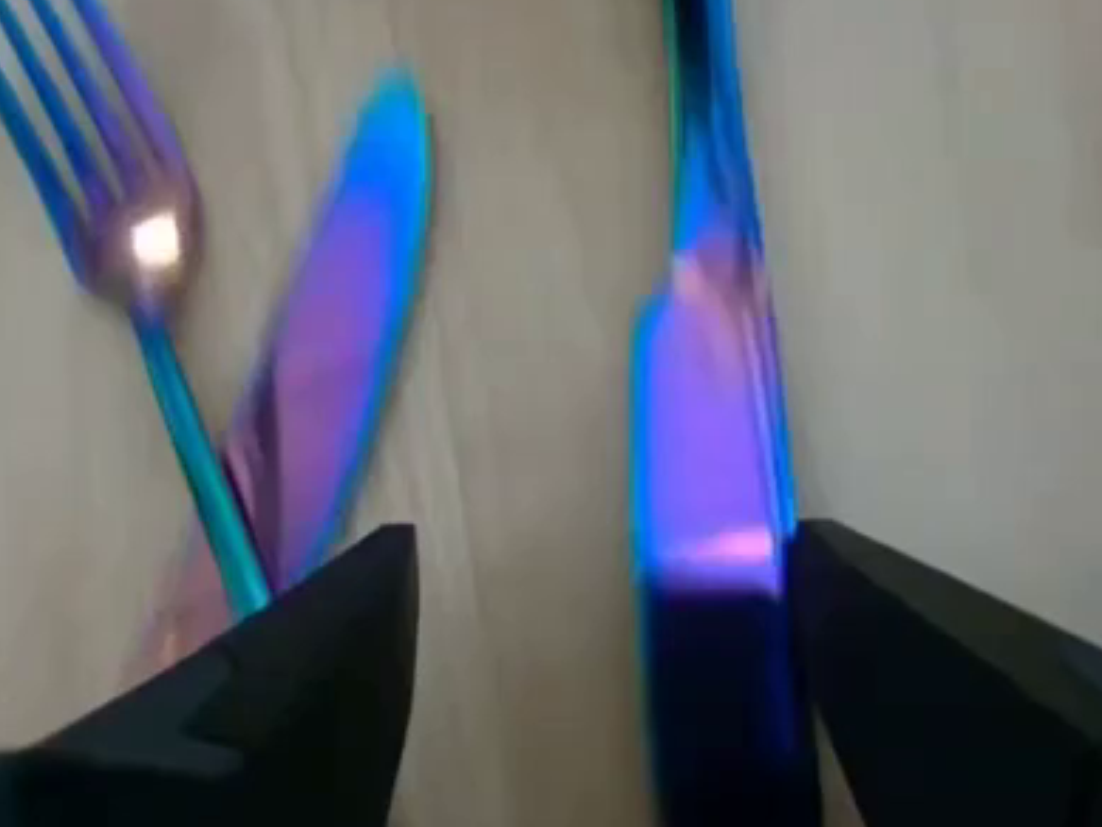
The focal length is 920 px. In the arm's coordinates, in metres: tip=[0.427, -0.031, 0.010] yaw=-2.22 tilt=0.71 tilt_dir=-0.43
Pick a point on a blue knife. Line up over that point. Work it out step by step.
Blue knife: at (709, 397)
Going straight down, the gripper lands at: (620, 575)
Error right in the picture ~ 0.013 m
Error up in the picture ~ 0.024 m
Picture right, in the arm's axes = (cos(yaw), sin(yaw)) = (cos(-2.22), sin(-2.22)) = (-0.605, -0.797)
Picture up, in the arm's axes = (-sin(yaw), cos(yaw)) = (0.797, -0.605)
Move = error right * picture right + error up * picture up = 0.013 * (-0.605, -0.797) + 0.024 * (0.797, -0.605) = (0.011, -0.025) m
New position = tip + move = (0.427, -0.031) + (0.011, -0.025) = (0.438, -0.056) m
Length of the move = sqrt(0.011**2 + (-0.025)**2) = 0.027 m
Lined up already (within 0.02 m)? 0.027 >= 0.02, so no
